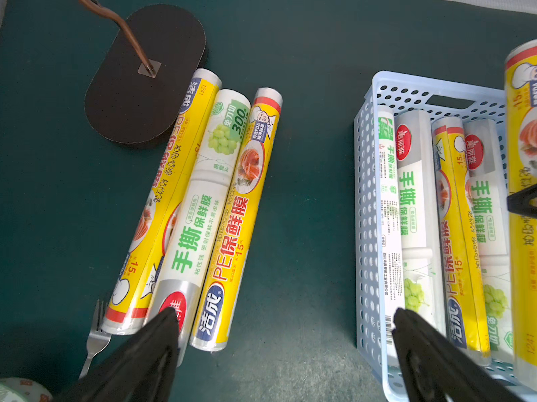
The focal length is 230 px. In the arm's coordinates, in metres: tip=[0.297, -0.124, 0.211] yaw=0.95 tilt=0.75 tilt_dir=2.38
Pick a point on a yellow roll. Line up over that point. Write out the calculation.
Yellow roll: at (535, 138)
Going straight down, the gripper lands at: (268, 281)
Offset right in the image ≈ 0.240 m
Offset up in the image ≈ 0.126 m
Image right, in the arm's axes = (cos(yaw), sin(yaw)) = (cos(0.95), sin(0.95)) = (0.582, 0.813)
Image up, in the arm's axes = (-sin(yaw), cos(yaw)) = (-0.813, 0.582)
Move = offset right × image right + offset up × image up = 0.240 × (0.582, 0.813) + 0.126 × (-0.813, 0.582) = (0.037, 0.268) m
Goal = tip + move = (0.297, -0.124) + (0.037, 0.268) = (0.334, 0.144) m
Length of the move = √(0.037² + 0.268²) = 0.271 m
Lined up already (within 0.02 m)? 0.271 ≥ 0.02, so no
